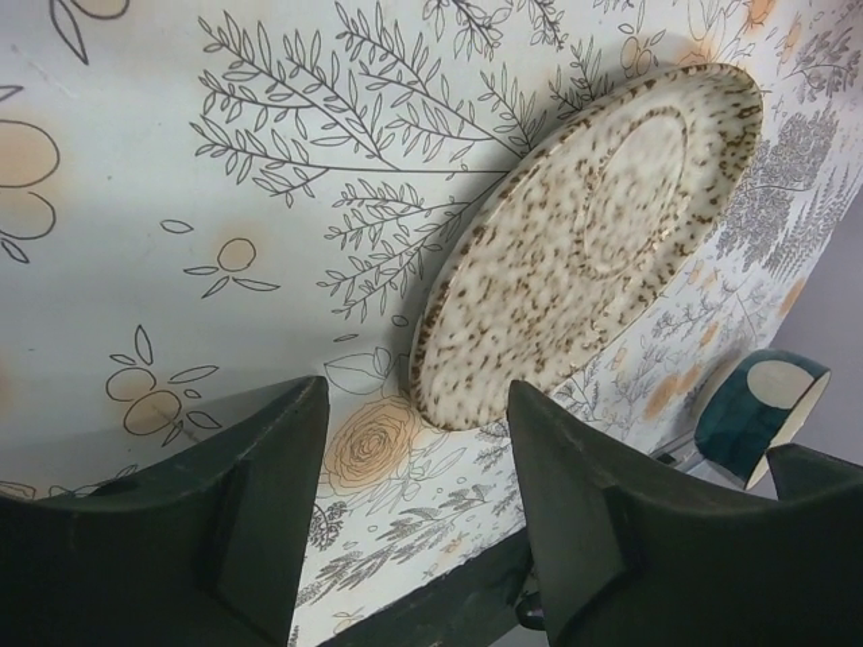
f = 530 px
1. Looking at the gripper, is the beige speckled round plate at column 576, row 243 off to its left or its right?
right
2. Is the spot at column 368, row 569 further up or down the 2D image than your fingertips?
down
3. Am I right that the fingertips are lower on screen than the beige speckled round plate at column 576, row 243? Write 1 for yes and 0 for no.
1
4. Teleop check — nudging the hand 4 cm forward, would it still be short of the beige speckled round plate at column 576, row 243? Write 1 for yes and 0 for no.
1
